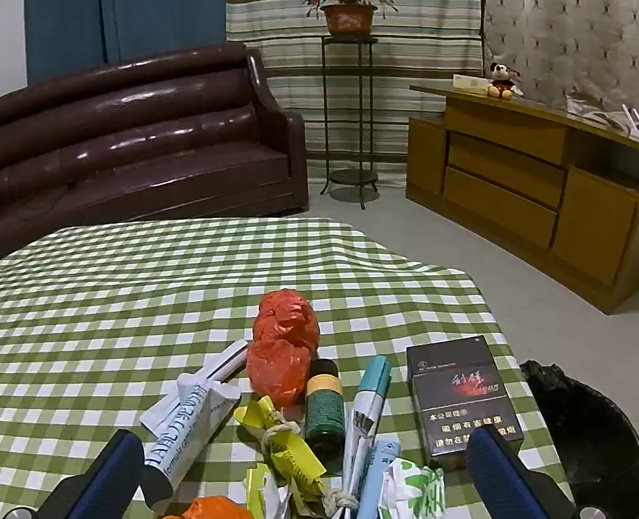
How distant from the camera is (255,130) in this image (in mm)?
2209

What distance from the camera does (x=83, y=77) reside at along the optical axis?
1.78 metres

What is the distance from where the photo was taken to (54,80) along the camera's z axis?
5.652ft

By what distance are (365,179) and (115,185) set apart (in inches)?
52.36

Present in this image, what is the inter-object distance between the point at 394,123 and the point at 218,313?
7.153 feet

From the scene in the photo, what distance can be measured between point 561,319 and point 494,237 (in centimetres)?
58.5

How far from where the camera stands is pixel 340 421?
20.3 centimetres

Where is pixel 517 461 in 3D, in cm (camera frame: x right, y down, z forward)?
(4.8, 4.5, 7.7)

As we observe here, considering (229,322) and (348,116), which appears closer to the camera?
(229,322)

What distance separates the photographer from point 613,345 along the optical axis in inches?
44.10

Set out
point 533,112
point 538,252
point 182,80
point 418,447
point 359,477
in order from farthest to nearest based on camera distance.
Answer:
point 182,80 → point 538,252 → point 533,112 → point 418,447 → point 359,477

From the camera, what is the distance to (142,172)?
1.80 m

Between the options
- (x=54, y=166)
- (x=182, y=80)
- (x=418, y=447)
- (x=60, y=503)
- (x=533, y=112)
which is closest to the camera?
(x=60, y=503)

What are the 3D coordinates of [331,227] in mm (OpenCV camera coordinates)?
(16, -42, 531)

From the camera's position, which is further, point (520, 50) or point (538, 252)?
point (520, 50)

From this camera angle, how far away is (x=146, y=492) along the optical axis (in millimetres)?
156

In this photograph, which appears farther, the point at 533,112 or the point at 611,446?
the point at 533,112

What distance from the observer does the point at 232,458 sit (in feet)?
0.67

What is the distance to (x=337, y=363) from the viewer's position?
0.28m

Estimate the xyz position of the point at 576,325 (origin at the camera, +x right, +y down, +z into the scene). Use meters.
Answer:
(0.942, 0.201, 1.225)

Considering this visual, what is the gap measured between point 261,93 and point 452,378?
7.462 feet

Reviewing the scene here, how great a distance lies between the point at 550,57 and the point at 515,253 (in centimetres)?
108.4

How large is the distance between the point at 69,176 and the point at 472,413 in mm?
2162
